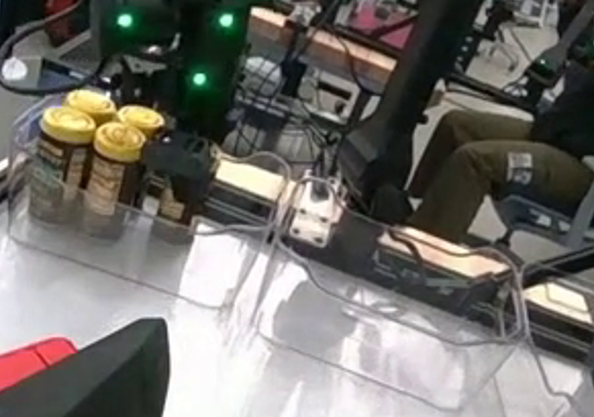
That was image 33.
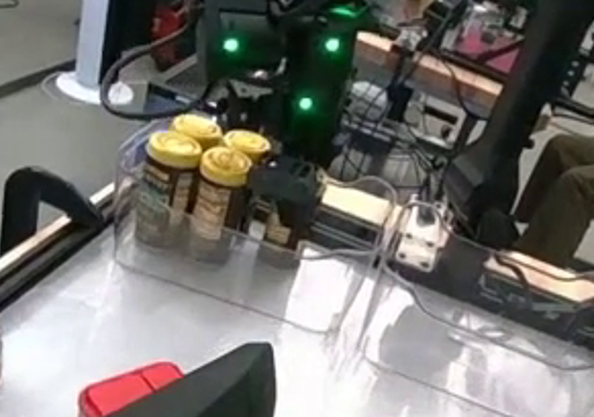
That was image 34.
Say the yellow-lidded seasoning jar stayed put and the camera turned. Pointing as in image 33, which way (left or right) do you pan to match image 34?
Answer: left
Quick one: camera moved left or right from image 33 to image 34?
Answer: left
